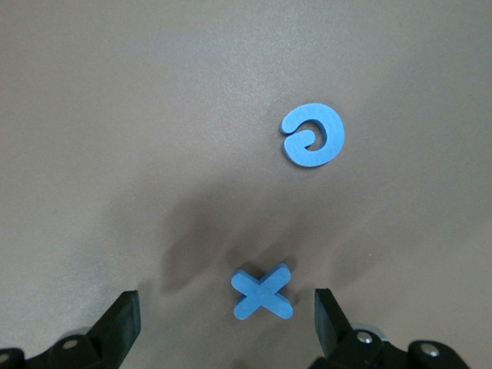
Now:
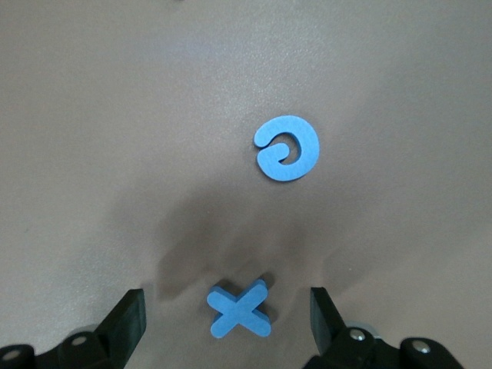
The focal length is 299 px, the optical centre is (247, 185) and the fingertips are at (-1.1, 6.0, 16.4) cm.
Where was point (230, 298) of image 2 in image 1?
[253, 281]
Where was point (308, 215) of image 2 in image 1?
[331, 201]
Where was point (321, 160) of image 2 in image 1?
[345, 147]
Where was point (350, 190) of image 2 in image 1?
[372, 177]
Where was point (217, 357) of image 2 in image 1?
[239, 338]
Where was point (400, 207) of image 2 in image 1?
[419, 195]
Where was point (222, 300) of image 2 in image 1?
[246, 283]
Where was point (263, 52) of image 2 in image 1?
[291, 42]
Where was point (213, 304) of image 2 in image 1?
[237, 287]
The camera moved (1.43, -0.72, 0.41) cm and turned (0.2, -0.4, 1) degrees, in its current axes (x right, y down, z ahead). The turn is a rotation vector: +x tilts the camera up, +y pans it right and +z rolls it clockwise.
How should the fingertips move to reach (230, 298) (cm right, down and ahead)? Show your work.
Same point in image 1: (253, 281)
Lens distortion: small
With the camera's turn undone = (253, 281) rotated by (-0.2, 0.4, -1) degrees = (257, 282)
Parallax in x = 257 - 230 = 27 px
Pixels from centre = 257 - 247 = 10 px
Depth = (focal length × move right - pixels from centre × move ahead) / parallax = (299 × 1.43 - 10 × 0.41) / 27 = (427.57 - 4.1) / 27 = 423.47 / 27 = 15.7 cm
Right of the camera = (x - centre x) × depth / focal length = (230 - 247) × 15.7 / 299 = -0.9 cm
Down from the camera = (y - centre y) × depth / focal length = (298 - 185) × 15.7 / 299 = 5.9 cm
Offset = (right, down, depth) - fingertips = (-0.9, 5.9, 15.7) - (-1.1, 6.0, 16.4) = (0.2, -0.1, -0.7) cm
Would the fingertips close on that exact spot? yes
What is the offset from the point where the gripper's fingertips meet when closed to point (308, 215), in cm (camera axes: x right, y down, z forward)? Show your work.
Same point in image 1: (331, 201)
Lens distortion: small
With the camera's turn undone = (331, 201) rotated by (-0.2, 0.4, -1) degrees = (334, 201)
Parallax in x = 334 - 308 = 26 px
Pixels from centre = 334 - 247 = 87 px
Depth = (focal length × move right - pixels from centre × move ahead) / parallax = (299 × 1.43 - 87 × 0.41) / 26 = (427.57 - 35.67) / 26 = 391.9 / 26 = 15.1 cm
Right of the camera = (x - centre x) × depth / focal length = (308 - 247) × 15.1 / 299 = 3.1 cm
Down from the camera = (y - centre y) × depth / focal length = (215 - 185) × 15.1 / 299 = 1.5 cm
Offset = (right, down, depth) - fingertips = (3.1, 1.5, 15.1) - (-1.1, 6.0, 16.4) = (4.2, -4.5, -1.3) cm
Would the fingertips close on that exact spot? no
